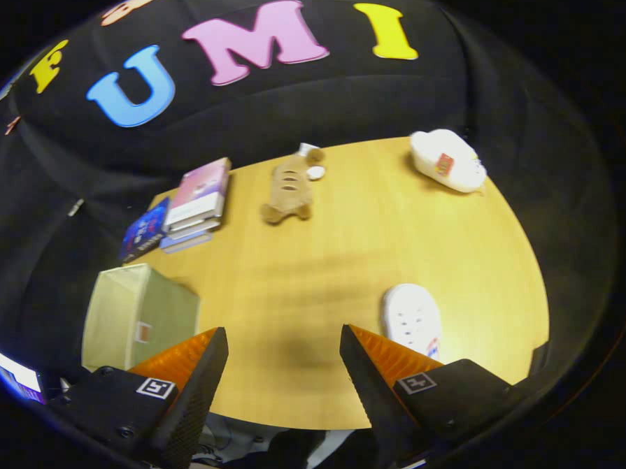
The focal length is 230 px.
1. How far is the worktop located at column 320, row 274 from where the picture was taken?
16.7in
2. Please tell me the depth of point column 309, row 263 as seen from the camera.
17.5in
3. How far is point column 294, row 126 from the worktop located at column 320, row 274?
21.5in
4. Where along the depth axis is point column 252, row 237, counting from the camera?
20.8in
